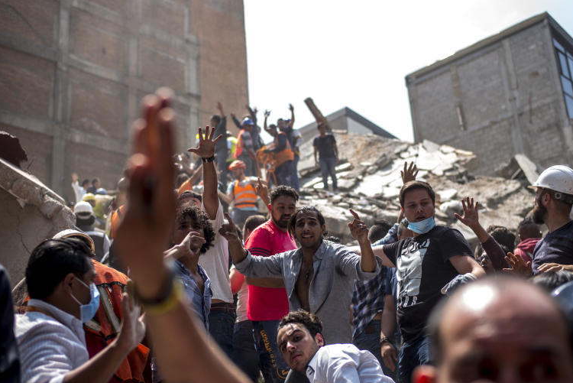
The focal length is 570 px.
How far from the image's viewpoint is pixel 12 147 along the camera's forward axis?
20.5 ft

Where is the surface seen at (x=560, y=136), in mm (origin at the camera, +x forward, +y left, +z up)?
(22454, -10802, 2168)

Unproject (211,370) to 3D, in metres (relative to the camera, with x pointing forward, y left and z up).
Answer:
(1.28, 0.17, -0.40)

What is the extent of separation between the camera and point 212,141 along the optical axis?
454 cm

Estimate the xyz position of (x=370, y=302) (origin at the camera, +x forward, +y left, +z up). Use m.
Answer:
(5.19, -0.77, -1.01)

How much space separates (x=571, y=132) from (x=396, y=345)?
65.9 ft

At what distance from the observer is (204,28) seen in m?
30.2

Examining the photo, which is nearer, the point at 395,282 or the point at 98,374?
the point at 98,374

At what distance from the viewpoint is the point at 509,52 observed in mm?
23915

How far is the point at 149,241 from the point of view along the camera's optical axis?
3.98ft

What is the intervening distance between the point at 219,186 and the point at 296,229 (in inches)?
283

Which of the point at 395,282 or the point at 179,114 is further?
the point at 179,114

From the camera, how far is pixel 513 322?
3.77ft

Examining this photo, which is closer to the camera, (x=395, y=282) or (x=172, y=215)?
(x=172, y=215)

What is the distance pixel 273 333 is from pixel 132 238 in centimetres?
374

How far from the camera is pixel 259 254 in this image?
5.18m

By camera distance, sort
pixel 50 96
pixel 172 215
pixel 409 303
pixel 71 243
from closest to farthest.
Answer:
pixel 172 215, pixel 71 243, pixel 409 303, pixel 50 96

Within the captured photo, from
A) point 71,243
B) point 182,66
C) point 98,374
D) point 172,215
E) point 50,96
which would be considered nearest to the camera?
point 172,215

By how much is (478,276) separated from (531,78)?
72.0ft

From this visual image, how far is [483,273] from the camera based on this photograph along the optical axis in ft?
12.2

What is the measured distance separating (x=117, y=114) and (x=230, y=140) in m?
13.6

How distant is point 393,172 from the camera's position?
59.7 feet

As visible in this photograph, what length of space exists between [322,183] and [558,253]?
13.6 metres
